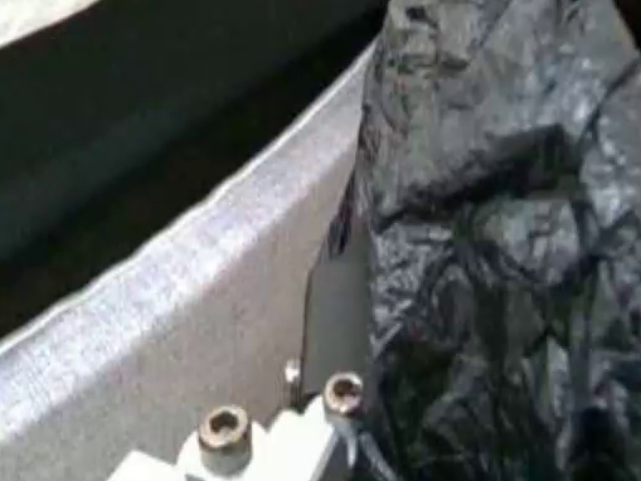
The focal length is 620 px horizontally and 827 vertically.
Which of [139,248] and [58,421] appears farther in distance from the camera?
[139,248]

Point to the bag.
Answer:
[525,215]

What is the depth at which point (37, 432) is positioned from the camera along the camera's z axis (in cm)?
34.3

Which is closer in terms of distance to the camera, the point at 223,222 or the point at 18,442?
the point at 18,442

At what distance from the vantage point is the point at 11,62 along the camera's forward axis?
0.325 meters

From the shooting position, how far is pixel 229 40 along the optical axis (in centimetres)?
43.4

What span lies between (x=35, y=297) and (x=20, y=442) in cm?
6.7

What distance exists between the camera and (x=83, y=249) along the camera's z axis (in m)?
0.393

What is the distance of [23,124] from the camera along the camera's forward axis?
343mm

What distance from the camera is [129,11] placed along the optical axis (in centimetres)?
36.4

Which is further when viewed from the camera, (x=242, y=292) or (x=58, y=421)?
(x=242, y=292)

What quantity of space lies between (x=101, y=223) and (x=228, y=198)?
0.291ft

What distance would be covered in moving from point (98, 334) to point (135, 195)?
7.7 centimetres

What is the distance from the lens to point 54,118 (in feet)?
1.165

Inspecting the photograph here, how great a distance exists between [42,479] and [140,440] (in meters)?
0.065

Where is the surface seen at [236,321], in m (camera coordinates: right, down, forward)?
(-0.061, 0.044, 0.449)

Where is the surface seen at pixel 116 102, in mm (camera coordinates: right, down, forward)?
(-125, -63, 382)

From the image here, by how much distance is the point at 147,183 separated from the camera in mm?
419
